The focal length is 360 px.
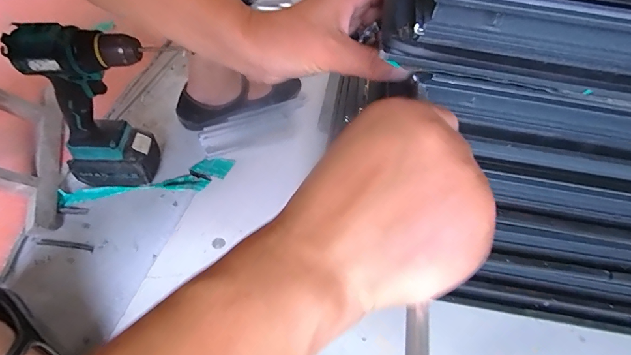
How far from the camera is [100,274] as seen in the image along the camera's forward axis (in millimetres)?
506

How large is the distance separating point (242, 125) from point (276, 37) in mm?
447

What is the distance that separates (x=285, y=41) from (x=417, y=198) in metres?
0.16

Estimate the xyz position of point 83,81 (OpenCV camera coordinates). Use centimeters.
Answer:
(-29.8, -12.4, 46.8)

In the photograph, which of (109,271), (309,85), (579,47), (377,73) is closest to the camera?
(579,47)

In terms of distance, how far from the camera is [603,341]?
481 mm

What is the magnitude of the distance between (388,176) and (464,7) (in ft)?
0.37

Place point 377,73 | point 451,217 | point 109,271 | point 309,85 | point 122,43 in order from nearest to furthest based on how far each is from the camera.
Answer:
point 451,217, point 377,73, point 122,43, point 109,271, point 309,85

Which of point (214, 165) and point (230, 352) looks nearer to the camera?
point (230, 352)

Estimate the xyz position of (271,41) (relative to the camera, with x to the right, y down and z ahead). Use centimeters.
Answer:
(-3.1, -9.4, 25.2)

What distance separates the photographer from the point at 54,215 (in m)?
0.55

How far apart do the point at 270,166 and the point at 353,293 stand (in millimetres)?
529

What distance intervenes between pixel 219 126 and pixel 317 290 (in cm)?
59.0

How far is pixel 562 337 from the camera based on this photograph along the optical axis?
1.631 ft

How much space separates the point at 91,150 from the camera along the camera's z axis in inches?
21.36

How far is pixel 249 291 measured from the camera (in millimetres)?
129

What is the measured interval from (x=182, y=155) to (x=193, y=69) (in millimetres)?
152

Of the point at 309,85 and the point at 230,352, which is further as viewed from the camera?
the point at 309,85

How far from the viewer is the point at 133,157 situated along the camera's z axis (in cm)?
55.9

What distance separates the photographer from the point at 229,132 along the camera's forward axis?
26.59 inches

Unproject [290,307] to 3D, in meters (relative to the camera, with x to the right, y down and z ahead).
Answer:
(-0.009, 0.046, 0.129)

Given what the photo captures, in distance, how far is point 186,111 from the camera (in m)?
0.67

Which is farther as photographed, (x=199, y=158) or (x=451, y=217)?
(x=199, y=158)
